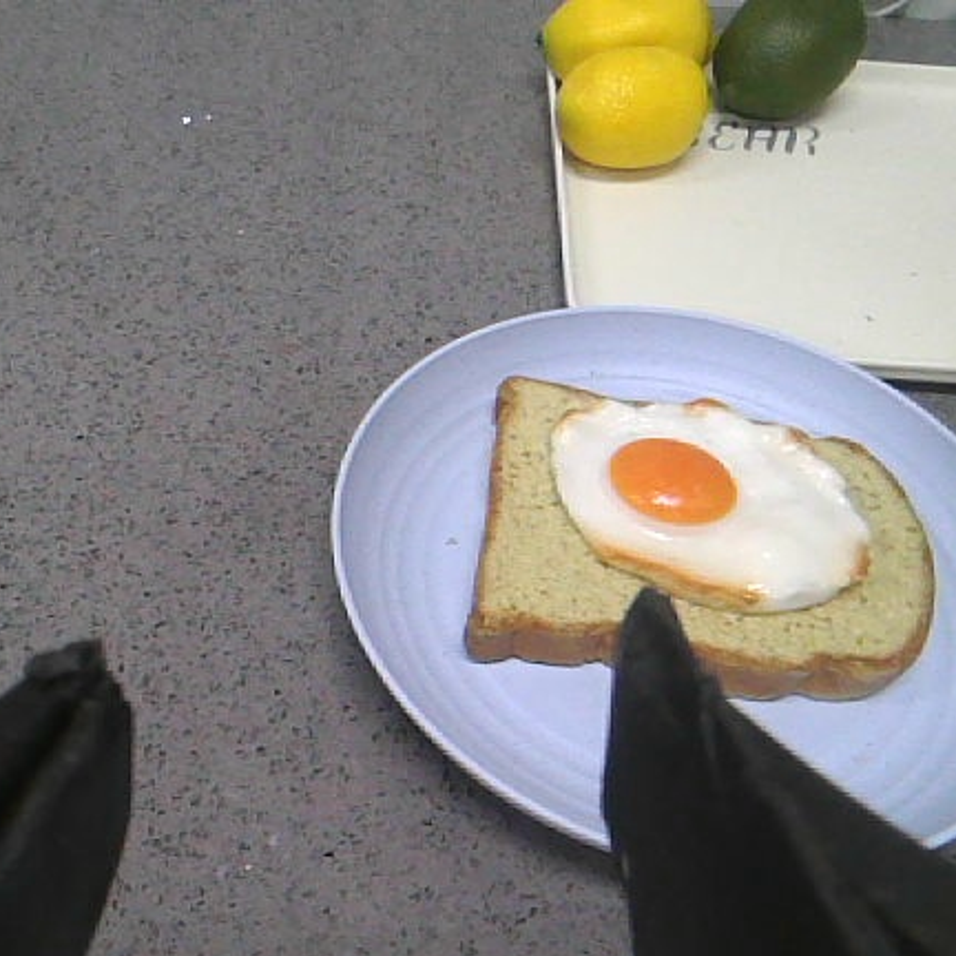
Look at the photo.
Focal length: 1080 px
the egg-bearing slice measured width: 0.091 metres.
